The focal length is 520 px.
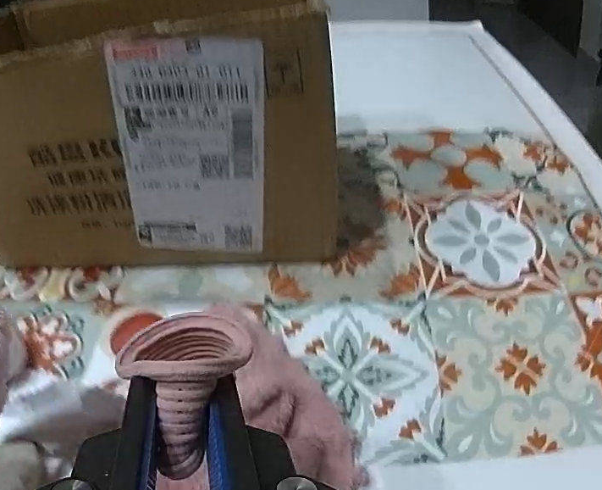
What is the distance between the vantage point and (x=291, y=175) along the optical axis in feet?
0.884

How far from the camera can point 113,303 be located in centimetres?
29.7

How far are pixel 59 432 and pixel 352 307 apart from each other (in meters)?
0.165

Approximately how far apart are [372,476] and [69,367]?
16.9 cm

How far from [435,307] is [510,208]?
11.1 centimetres

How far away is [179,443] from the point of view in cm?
10.4

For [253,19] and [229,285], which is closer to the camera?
[253,19]

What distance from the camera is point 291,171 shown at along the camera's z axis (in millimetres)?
268

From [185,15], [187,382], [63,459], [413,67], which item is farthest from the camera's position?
[413,67]

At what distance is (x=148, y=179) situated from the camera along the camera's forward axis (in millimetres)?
269

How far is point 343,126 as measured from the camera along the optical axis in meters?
0.440

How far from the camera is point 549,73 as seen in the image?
91.32 inches

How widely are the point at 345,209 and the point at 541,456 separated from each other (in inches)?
7.98

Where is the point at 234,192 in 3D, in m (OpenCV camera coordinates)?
(-0.035, -0.028, 0.277)

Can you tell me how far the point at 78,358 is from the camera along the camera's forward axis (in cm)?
26.4

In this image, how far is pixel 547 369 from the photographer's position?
24.6 cm

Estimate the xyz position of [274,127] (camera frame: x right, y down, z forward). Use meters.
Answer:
(-0.012, -0.057, 0.250)

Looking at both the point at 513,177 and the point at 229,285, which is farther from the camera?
the point at 513,177

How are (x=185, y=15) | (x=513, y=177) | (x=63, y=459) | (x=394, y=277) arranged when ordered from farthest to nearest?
(x=513, y=177) → (x=185, y=15) → (x=394, y=277) → (x=63, y=459)

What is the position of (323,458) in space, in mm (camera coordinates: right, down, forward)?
(12, 89, 208)

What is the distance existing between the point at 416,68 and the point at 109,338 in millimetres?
422

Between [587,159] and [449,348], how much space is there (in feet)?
0.769

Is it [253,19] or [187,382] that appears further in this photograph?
[253,19]
